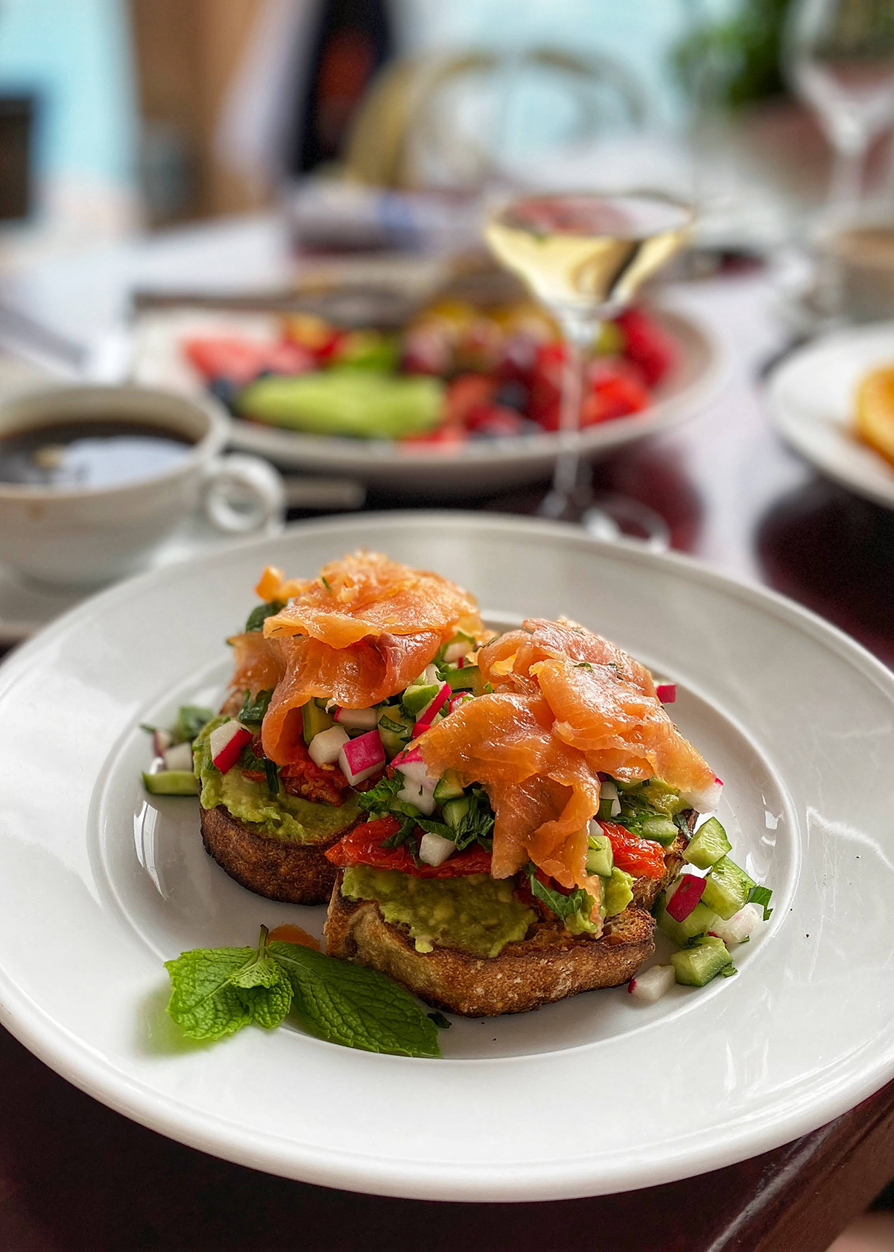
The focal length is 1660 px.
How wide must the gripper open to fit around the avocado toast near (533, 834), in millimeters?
107 mm

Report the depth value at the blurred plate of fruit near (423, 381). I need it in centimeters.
84.6 cm

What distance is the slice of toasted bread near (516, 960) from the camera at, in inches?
17.7 in

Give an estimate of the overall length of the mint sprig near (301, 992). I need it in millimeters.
72 mm

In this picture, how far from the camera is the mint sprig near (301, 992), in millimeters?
448 mm

